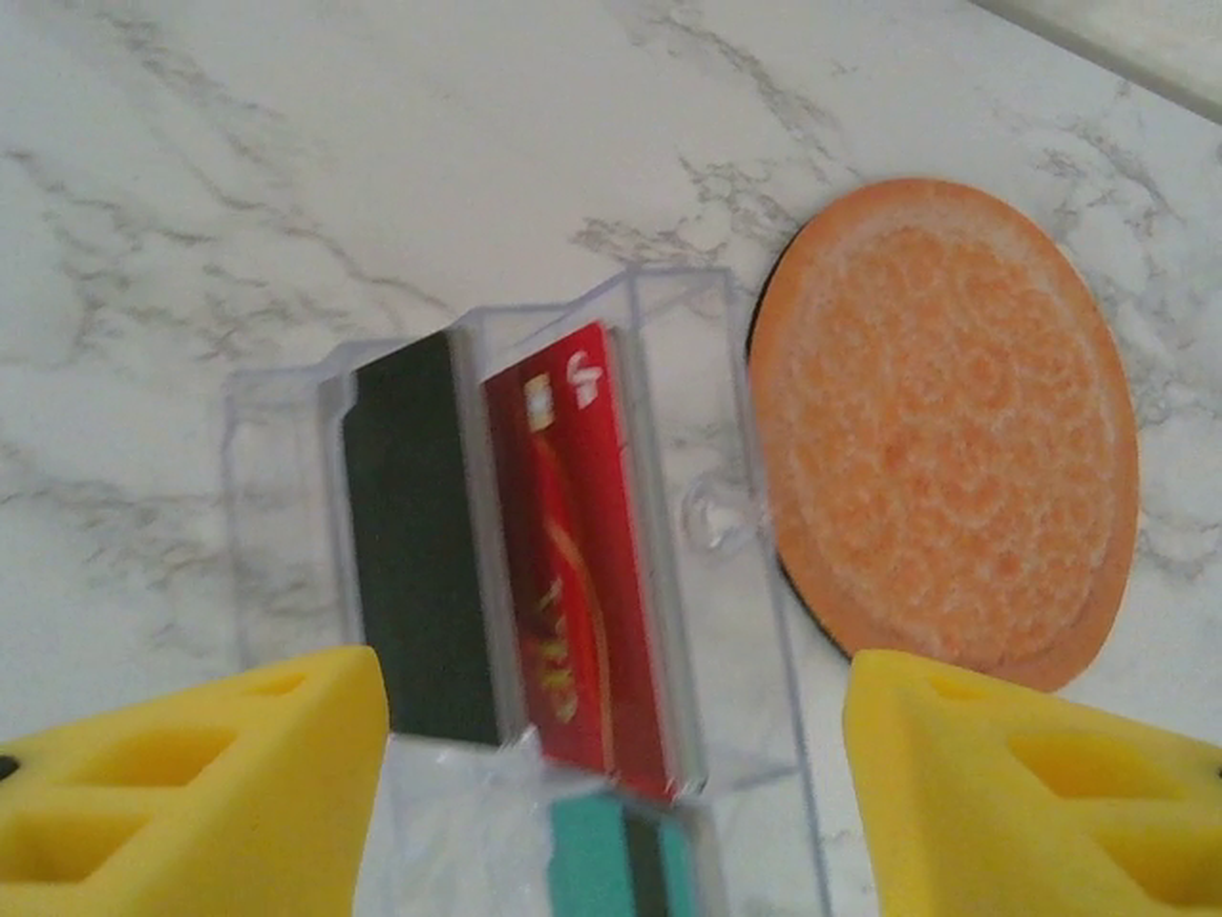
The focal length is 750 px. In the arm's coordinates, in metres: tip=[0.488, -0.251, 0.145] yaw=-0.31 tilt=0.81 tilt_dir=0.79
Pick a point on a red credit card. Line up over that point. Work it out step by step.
Red credit card: at (554, 405)
Spot straight below the gripper: (488, 652)
Offset right in the picture ≈ 0.009 m
Offset up in the picture ≈ 0.050 m
Picture right, in the arm's axes = (cos(yaw), sin(yaw)) = (cos(-0.31), sin(-0.31)) = (0.952, -0.305)
Picture up, in the arm's axes = (-sin(yaw), cos(yaw)) = (0.305, 0.952)
Move = offset right × picture right + offset up × picture up = 0.009 × (0.952, -0.305) + 0.050 × (0.305, 0.952) = (0.024, 0.045) m
New position = tip + move = (0.488, -0.251) + (0.024, 0.045) = (0.512, -0.206) m
Length of the move = √(0.024² + 0.045²) = 0.051 m
Lined up to begin with (within 0.02 m)? 0.051 ≥ 0.02, so no
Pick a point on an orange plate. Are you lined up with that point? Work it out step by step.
Orange plate: at (948, 430)
Spot straight below the gripper: (488, 652)
Offset right in the picture ≈ 0.202 m
Offset up in the picture ≈ 0.078 m
Picture right, in the arm's axes = (cos(yaw), sin(yaw)) = (cos(-0.31), sin(-0.31)) = (0.952, -0.305)
Picture up, in the arm's axes = (-sin(yaw), cos(yaw)) = (0.305, 0.952)
Move = offset right × picture right + offset up × picture up = 0.202 × (0.952, -0.305) + 0.078 × (0.305, 0.952) = (0.216, 0.013) m
New position = tip + move = (0.488, -0.251) + (0.216, 0.013) = (0.704, -0.238) m
Length of the move = √(0.216² + 0.013²) = 0.216 m
Lined up (within 0.02 m)? 0.216 ≥ 0.02, so no
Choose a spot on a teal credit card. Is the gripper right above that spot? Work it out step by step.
Teal credit card: at (625, 860)
Spot straight below the gripper: (488, 652)
Offset right in the picture ≈ 0.027 m
Offset up in the picture ≈ -0.039 m
Picture right, in the arm's axes = (cos(yaw), sin(yaw)) = (cos(-0.31), sin(-0.31)) = (0.952, -0.305)
Picture up, in the arm's axes = (-sin(yaw), cos(yaw)) = (0.305, 0.952)
Move = offset right × picture right + offset up × picture up = 0.027 × (0.952, -0.305) + (-0.039) × (0.305, 0.952) = (0.014, -0.045) m
New position = tip + move = (0.488, -0.251) + (0.014, -0.045) = (0.502, -0.296) m
Length of the move = √(0.014² + (-0.045)²) = 0.047 m
Lined up (within 0.02 m)? 0.047 ≥ 0.02, so no
